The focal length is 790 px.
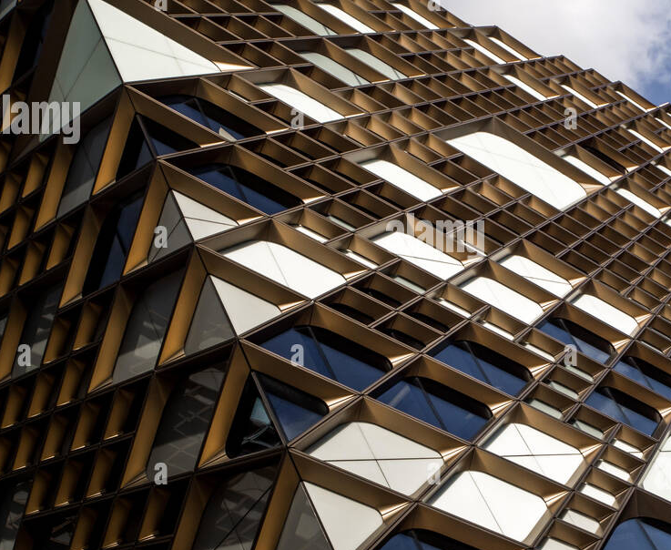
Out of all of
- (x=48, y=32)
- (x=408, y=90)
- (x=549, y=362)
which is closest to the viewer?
(x=549, y=362)

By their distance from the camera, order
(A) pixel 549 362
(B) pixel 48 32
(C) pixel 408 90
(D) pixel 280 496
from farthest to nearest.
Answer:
(C) pixel 408 90
(B) pixel 48 32
(A) pixel 549 362
(D) pixel 280 496

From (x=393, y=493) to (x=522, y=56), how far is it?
29.1 metres

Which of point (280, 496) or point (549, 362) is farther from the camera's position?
point (549, 362)

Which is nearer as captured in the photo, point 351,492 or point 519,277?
point 351,492

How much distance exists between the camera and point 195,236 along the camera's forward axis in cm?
1431

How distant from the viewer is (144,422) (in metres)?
14.4

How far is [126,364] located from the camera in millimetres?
15499

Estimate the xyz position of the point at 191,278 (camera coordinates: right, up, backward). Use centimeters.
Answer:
(-243, -6, -1402)

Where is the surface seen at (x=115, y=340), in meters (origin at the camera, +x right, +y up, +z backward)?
(-4.14, -1.24, -15.74)

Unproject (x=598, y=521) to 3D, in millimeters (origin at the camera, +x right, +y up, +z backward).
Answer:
(4865, -4572, -14211)

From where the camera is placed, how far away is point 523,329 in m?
17.1

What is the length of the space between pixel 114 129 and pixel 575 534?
11.8 metres

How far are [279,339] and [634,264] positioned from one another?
1366cm

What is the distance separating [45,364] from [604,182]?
18830mm

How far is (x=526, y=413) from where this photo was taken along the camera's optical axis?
15225 millimetres

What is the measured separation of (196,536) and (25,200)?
9751 mm

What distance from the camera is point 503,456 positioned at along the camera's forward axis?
14.3 meters

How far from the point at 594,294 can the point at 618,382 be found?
348cm

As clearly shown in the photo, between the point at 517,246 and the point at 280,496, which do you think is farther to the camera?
the point at 517,246

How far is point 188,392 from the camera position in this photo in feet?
46.5

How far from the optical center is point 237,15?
21813 mm

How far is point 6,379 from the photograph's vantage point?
19.0m
